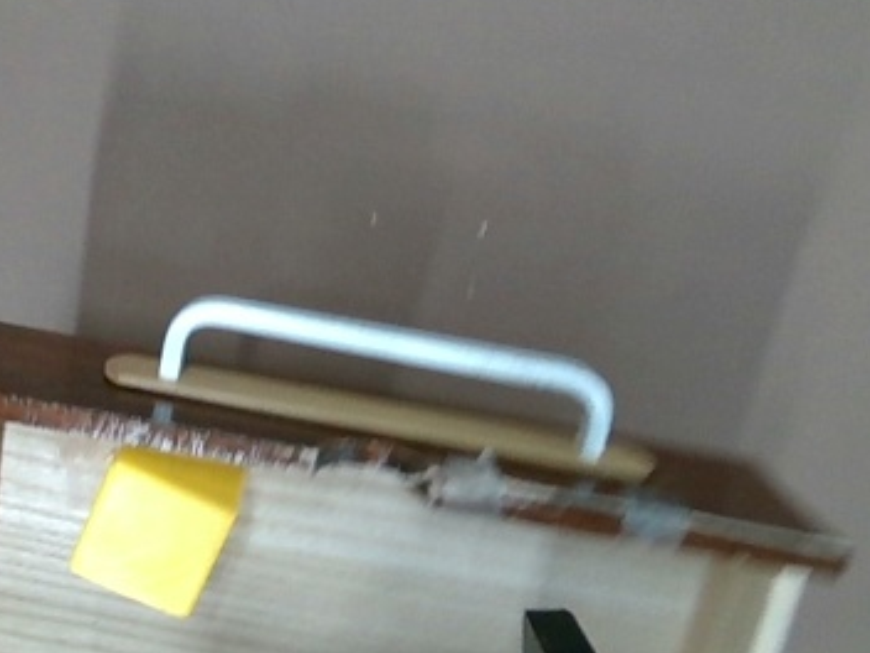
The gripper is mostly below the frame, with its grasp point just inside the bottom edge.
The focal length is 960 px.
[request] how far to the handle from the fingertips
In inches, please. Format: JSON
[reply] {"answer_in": 7.8}
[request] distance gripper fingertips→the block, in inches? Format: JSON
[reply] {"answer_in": 7.7}
